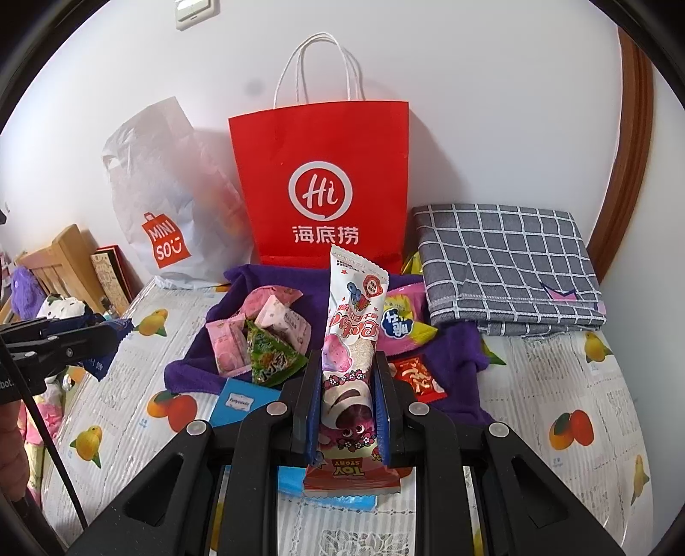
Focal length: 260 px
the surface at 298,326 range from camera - 31.5 cm
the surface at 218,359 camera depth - 27.7 cm
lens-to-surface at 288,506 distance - 17.5 cm
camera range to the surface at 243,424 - 6.7 cm
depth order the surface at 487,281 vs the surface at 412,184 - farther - the surface at 412,184
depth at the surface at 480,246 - 37.1 cm
